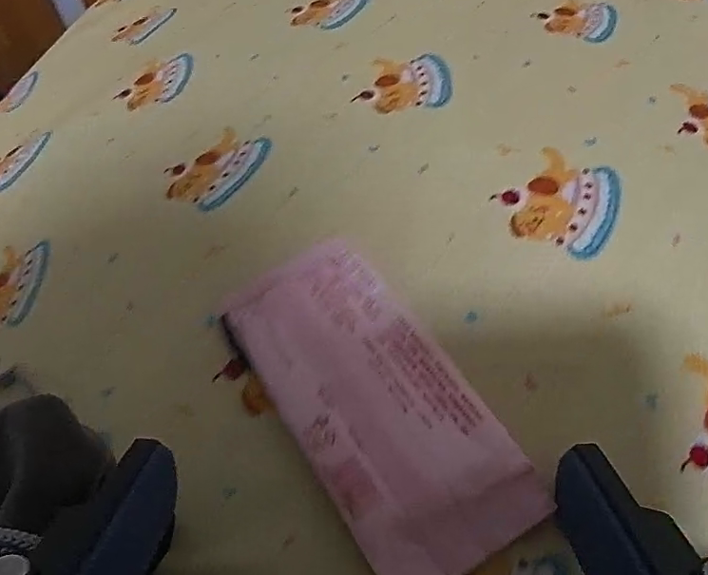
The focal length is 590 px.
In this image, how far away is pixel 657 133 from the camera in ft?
0.564

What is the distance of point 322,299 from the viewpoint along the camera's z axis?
0.150m

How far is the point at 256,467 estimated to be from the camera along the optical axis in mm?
132

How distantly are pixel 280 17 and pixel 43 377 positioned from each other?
0.649ft

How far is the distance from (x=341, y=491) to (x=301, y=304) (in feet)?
0.165

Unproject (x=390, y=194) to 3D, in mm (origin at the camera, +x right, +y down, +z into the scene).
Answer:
(11, -28, 176)

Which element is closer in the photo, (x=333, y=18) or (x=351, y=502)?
(x=351, y=502)

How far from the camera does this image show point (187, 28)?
0.279m

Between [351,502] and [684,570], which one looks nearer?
[684,570]

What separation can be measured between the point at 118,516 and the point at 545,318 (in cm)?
10.7

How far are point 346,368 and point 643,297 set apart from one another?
0.078m

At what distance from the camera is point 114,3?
0.331 metres

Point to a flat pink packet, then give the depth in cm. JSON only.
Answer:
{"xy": [390, 423], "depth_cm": 12.3}

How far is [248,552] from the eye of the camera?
4.72 inches

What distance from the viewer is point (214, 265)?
0.566ft

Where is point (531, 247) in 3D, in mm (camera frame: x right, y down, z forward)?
(48, -11, 154)

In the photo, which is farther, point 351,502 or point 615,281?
point 615,281

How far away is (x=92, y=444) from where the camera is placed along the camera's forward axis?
123 mm
